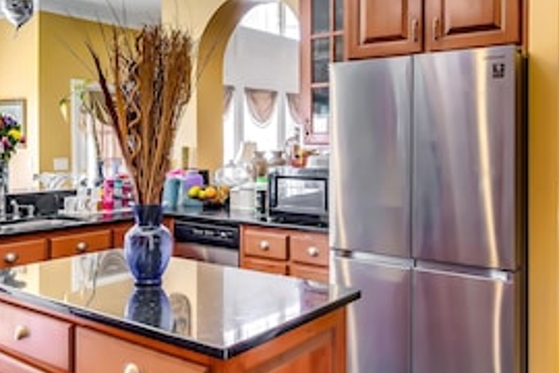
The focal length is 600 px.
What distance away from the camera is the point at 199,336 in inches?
58.3

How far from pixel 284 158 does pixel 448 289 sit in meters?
1.83

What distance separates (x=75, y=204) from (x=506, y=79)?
2.83 metres

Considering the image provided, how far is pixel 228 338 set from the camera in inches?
57.7

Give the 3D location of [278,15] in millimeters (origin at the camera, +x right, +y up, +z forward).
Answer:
(-27, 2863, 9894)

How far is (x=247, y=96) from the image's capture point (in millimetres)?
9764

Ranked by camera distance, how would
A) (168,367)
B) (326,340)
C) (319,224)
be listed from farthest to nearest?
1. (319,224)
2. (326,340)
3. (168,367)

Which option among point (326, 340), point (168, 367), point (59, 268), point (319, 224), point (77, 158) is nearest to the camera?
point (168, 367)

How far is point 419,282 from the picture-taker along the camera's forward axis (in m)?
2.81

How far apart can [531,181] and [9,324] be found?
218cm

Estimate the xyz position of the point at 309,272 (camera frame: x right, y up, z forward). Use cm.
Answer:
(16, -47, 339)

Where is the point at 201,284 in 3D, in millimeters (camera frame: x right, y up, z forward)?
(-262, -326, 2032)

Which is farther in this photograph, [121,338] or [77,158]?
[77,158]

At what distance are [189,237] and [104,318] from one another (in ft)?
7.58

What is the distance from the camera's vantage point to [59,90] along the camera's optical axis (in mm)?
6379

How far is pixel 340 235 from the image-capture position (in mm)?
3053

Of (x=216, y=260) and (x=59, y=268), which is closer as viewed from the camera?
(x=59, y=268)

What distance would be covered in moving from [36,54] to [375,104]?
461 cm

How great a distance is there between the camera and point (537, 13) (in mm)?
2617

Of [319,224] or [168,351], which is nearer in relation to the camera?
[168,351]

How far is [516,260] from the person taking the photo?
8.58 feet

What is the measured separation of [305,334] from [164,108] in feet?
2.59

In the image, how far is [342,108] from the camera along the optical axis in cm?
301
